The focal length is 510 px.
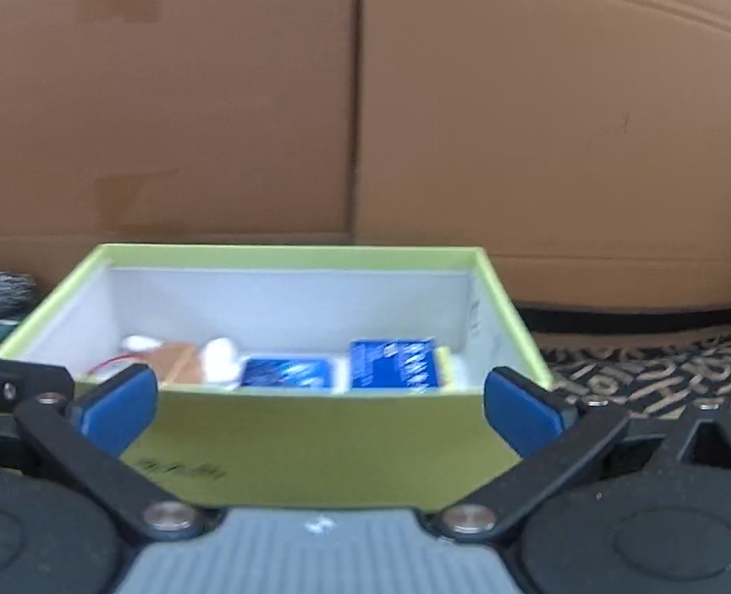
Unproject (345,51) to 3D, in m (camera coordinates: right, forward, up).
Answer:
(-0.011, 0.311, 0.162)

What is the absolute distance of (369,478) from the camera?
22.4cm

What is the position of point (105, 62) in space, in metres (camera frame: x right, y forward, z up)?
(-0.180, 0.295, 0.162)

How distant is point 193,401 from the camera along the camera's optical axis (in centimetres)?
20.3

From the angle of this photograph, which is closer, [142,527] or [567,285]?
[142,527]

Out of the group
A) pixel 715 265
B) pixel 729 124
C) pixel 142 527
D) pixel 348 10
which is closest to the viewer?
pixel 142 527

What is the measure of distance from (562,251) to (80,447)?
376mm

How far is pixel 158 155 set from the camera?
0.332 m

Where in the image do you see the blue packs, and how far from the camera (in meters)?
(290, 374), 0.282 meters

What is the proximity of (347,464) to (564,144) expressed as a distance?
26.8cm

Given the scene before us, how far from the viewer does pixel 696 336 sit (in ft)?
1.416

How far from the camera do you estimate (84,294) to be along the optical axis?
306 mm

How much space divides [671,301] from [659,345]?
43 millimetres

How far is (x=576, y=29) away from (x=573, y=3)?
19 millimetres

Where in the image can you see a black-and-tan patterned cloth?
(696,370)

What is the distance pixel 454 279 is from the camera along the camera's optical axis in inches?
13.61

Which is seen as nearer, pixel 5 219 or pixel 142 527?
pixel 142 527

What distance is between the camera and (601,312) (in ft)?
1.332

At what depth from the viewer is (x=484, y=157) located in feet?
1.126
